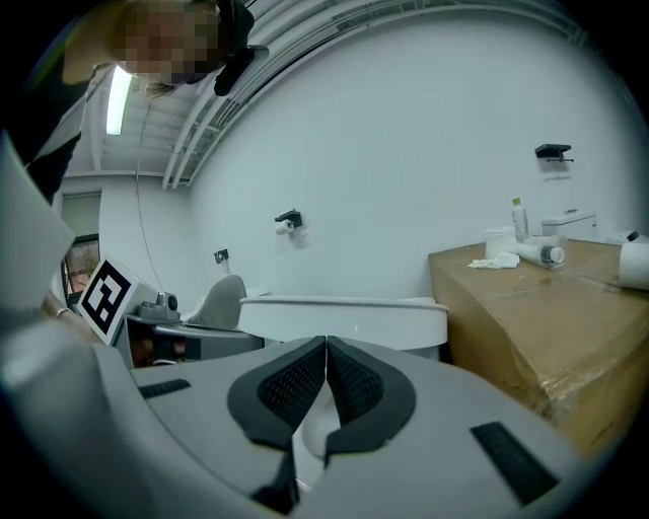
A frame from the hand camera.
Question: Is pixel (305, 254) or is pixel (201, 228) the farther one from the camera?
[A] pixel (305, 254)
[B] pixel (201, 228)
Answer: B

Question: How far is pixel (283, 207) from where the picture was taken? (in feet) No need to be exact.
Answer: 4 ft

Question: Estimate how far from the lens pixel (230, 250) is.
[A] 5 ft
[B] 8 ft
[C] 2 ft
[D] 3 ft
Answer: A

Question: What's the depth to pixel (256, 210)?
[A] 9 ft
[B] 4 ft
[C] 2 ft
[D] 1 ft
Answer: B

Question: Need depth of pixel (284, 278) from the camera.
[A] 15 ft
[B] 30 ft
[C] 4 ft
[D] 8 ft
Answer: C

